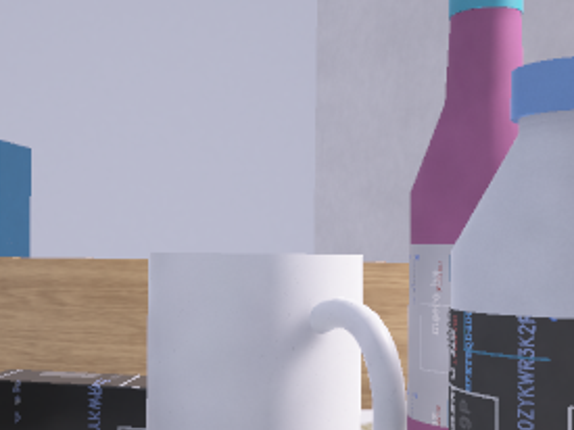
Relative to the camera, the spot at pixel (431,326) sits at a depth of 0.367 m.
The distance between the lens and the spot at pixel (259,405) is 0.278 m.
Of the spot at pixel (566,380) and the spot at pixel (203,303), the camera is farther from the spot at pixel (203,303).
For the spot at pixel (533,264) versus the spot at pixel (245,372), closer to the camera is the spot at pixel (533,264).
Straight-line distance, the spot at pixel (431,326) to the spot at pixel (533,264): 0.154 m.
